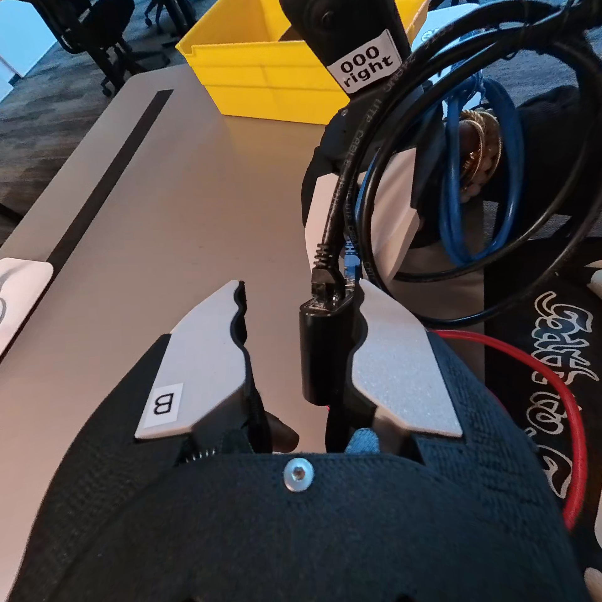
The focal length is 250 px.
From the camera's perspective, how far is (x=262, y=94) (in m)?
0.371

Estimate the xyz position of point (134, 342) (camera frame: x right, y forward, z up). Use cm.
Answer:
(-20.0, 30.2, -5.0)

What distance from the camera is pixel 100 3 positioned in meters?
1.919

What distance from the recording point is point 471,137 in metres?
0.205

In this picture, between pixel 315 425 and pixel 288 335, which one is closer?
pixel 315 425

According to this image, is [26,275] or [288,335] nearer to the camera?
[288,335]

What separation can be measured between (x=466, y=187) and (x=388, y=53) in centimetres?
12.8

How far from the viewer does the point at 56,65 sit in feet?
10.347

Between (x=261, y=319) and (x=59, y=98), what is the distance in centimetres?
412.3

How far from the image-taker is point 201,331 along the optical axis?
0.091m

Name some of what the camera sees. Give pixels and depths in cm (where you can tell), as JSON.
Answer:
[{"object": "blue cord", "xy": [449, 195]}, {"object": "black cord", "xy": [329, 228]}, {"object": "red cord", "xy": [567, 391]}, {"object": "yellow bin", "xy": [260, 81], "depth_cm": 35.2}, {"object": "switch", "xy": [322, 345], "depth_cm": 12.2}, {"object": "grey counter", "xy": [162, 228], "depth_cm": 37.3}]

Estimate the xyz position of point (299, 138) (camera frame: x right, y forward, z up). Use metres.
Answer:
(-0.002, 0.378, 0.244)

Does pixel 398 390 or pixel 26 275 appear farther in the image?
pixel 26 275

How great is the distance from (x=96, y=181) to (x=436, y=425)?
63.9 cm

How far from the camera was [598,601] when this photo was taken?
5.38 inches

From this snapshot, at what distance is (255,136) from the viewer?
40.7cm

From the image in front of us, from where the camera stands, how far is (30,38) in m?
3.286

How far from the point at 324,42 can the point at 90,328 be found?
0.388m
